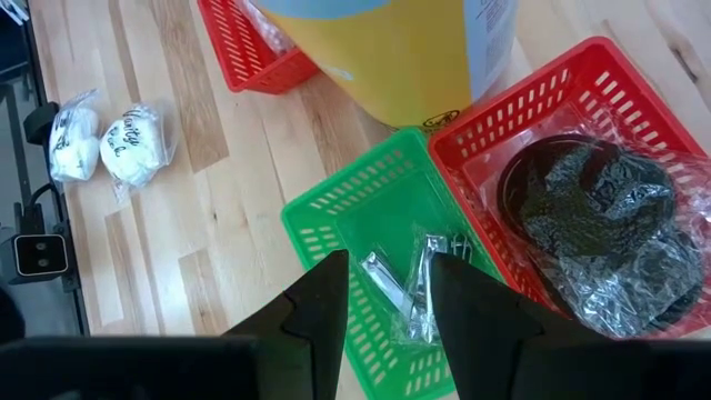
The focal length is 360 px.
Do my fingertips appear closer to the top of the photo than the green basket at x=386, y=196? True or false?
False.
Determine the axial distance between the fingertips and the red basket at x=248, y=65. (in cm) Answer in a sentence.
The red basket at x=248, y=65 lies ahead of the gripper tips, along the gripper axis, by 23.0 cm.
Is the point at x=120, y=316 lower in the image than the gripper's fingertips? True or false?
True.
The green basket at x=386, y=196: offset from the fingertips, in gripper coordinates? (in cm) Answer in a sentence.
Using the gripper's own axes, the move from the fingertips to the green basket at x=386, y=196 is 1.3 cm right, 4.1 cm down and 17.3 cm forward.
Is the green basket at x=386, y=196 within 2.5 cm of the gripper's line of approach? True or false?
False
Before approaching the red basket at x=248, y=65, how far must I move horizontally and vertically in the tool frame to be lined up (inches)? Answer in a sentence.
The alignment correction needed for the red basket at x=248, y=65 in the end effector's frame is 4.0 in left and 2.2 in up.
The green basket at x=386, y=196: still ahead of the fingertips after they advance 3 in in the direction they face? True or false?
True
